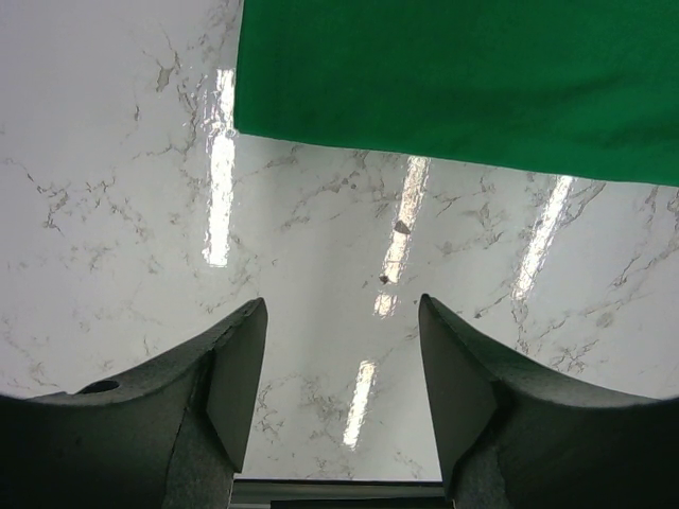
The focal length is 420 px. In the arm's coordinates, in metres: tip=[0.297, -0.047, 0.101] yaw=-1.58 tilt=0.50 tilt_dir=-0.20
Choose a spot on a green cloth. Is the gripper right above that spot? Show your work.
Green cloth: at (536, 85)
Spot straight below the gripper: (325, 227)
Error right in the image ≈ 0.108 m
Error up in the image ≈ 0.074 m
Image right, in the arm's axes = (cos(yaw), sin(yaw)) = (cos(-1.58), sin(-1.58)) = (-0.009, -1.000)
Image up, in the arm's axes = (-sin(yaw), cos(yaw)) = (1.000, -0.009)
Move = error right · image right + error up · image up = 0.108 · (-0.009, -1.000) + 0.074 · (1.000, -0.009) = (0.073, -0.109) m
New position = tip + move = (0.297, -0.047) + (0.073, -0.109) = (0.370, -0.156) m
Length of the move = √(0.073² + (-0.109)²) = 0.131 m
Lined up (within 0.02 m)? 0.131 ≥ 0.02, so no
